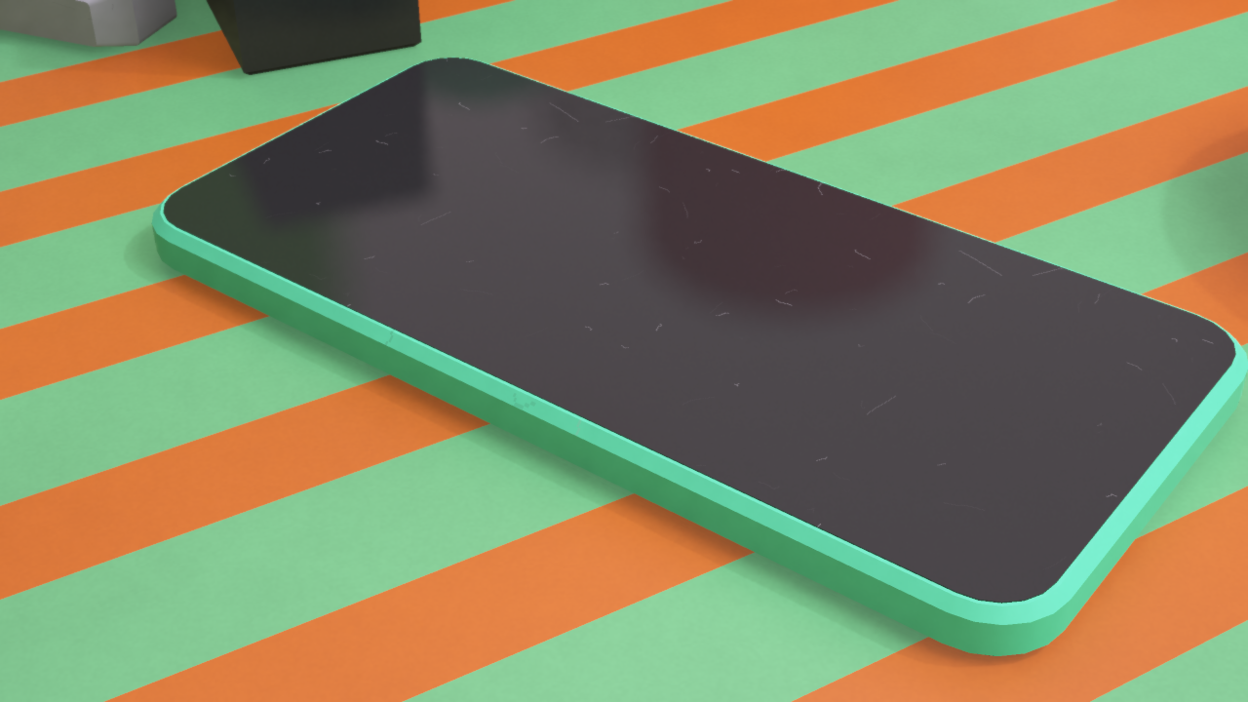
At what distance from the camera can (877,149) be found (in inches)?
11.96

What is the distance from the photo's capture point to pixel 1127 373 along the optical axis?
23.6cm

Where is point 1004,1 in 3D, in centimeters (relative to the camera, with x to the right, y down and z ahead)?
(7.7, -7.1, 35.4)

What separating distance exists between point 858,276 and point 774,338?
0.068 feet

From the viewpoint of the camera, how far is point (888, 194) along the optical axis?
291 mm

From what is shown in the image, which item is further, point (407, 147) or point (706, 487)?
point (407, 147)

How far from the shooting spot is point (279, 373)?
0.25 metres

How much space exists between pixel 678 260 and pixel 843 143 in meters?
0.06

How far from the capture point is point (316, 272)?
25.7 centimetres

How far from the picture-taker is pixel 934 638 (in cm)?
20.5

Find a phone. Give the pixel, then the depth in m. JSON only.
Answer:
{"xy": [729, 340], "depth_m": 0.243}

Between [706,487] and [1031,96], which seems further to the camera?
[1031,96]

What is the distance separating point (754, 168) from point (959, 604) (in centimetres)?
10.1

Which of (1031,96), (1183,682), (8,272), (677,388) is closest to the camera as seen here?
(1183,682)

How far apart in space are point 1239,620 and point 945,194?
0.336 feet

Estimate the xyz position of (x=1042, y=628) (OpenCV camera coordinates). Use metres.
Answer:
(0.048, 0.032, 0.202)

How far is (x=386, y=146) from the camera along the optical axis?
288 mm

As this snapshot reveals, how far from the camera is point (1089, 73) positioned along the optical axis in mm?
327
